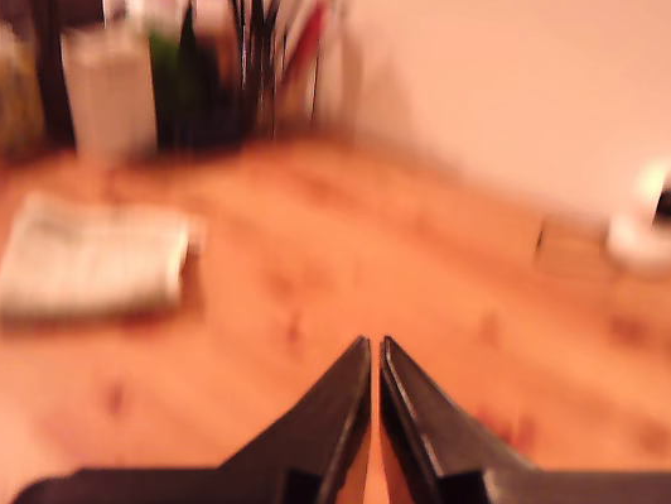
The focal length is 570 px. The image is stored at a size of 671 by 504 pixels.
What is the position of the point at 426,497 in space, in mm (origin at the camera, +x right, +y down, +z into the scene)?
(13, 34, 80)

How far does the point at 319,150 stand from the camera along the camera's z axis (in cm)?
89.7

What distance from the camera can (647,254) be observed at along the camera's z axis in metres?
0.679

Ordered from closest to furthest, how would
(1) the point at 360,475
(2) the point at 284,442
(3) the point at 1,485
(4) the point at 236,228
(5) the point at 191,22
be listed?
(2) the point at 284,442, (1) the point at 360,475, (3) the point at 1,485, (4) the point at 236,228, (5) the point at 191,22

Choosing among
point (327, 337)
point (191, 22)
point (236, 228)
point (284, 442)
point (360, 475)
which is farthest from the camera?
point (191, 22)

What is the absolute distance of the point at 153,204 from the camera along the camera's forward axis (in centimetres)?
71.3

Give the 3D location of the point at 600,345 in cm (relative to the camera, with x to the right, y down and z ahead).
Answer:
(25.8, 9.1, 55.1)

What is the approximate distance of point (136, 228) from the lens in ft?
1.999

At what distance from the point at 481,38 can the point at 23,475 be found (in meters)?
0.730

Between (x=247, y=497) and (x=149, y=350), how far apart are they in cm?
47.3

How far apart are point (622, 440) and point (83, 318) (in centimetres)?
46.6

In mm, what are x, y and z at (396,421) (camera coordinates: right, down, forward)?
(10, 29, 99)

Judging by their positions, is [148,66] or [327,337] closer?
[327,337]

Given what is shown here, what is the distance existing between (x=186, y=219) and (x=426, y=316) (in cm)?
31.1

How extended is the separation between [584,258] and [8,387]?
608 mm

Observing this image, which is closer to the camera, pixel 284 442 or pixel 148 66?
pixel 284 442

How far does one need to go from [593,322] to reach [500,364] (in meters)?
0.135

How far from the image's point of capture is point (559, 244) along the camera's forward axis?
713 mm

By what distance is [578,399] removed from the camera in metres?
0.487

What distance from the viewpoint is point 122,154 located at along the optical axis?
0.822 meters

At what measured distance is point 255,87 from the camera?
926 mm

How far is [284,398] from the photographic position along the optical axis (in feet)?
1.532

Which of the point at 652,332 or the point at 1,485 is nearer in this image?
the point at 1,485
